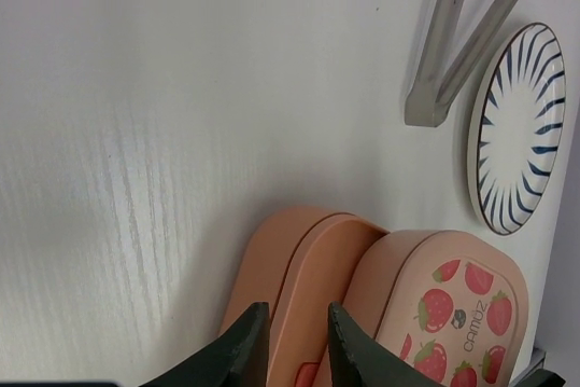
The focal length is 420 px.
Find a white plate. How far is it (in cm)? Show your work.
Position in the image: (518, 116)
Edge pixels: (495, 232), (537, 22)
Apparent size = sqrt((537 - 495)^2 + (232 - 22)^2) = 214 px
Physical size ≈ 20.0 cm
Depth = focal length * physical size / apparent size = 420 * 20.0 / 214 = 39.3 cm
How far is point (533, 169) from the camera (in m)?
0.479
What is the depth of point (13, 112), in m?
0.156
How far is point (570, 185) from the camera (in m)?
0.603
